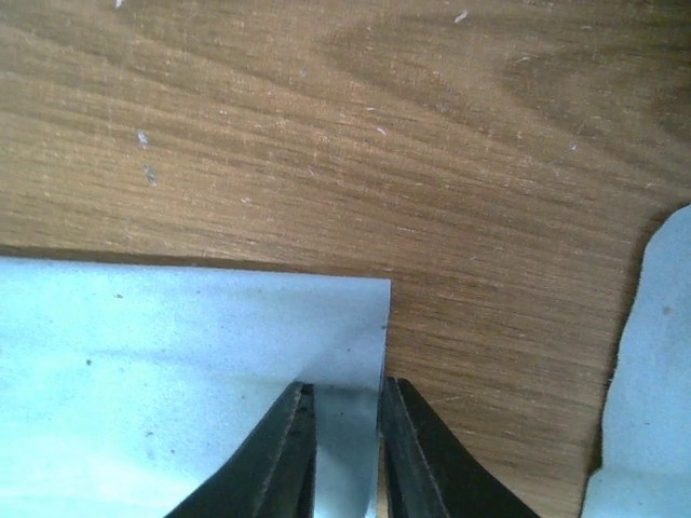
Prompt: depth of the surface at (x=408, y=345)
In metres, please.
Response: 0.094

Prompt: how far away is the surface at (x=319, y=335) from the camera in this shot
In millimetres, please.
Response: 94

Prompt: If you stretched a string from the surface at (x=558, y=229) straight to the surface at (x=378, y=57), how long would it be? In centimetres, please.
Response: 5.1

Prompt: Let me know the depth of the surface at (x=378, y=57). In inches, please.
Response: 3.4

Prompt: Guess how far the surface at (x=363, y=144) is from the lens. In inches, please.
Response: 3.5

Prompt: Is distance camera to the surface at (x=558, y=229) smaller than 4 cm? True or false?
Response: False.

